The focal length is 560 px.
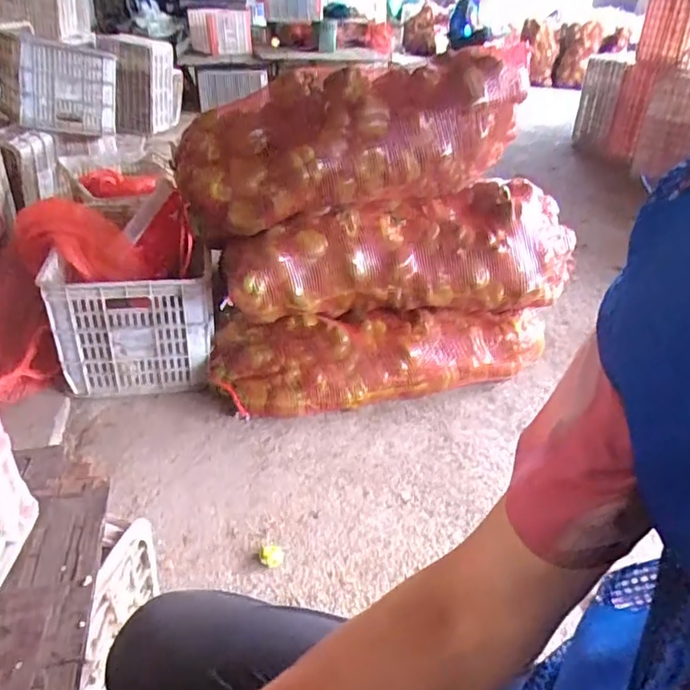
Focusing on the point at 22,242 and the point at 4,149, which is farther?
the point at 4,149

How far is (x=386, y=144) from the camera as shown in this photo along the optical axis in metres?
1.120

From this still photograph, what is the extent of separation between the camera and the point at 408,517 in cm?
101.5

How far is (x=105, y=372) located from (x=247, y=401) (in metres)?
0.312

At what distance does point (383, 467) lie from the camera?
1.122m

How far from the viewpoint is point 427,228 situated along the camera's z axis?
1217 millimetres

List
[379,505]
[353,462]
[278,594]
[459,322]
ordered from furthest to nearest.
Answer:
[459,322] → [353,462] → [379,505] → [278,594]

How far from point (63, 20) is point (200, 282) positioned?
1.690 meters

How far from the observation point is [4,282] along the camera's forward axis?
3.787ft

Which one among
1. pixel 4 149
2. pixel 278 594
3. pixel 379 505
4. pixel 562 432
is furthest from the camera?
pixel 4 149

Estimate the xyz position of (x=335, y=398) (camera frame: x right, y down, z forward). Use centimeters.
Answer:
(-2.0, 11.4, 120.6)

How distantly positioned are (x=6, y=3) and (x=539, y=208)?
2.055 meters

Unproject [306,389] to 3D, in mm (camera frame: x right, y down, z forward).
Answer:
(-82, 94, 1192)

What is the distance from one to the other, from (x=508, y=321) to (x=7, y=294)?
1091 mm

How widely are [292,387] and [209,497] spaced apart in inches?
11.40

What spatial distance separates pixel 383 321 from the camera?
4.116ft

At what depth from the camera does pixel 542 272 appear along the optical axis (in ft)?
4.074

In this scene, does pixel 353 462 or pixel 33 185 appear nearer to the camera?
pixel 353 462

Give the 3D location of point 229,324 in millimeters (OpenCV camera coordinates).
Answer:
(-257, -45, 1251)

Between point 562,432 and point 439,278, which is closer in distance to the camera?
point 562,432

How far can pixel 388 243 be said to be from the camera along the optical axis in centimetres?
116.7

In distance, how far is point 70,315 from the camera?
1121 millimetres

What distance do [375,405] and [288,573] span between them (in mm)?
464
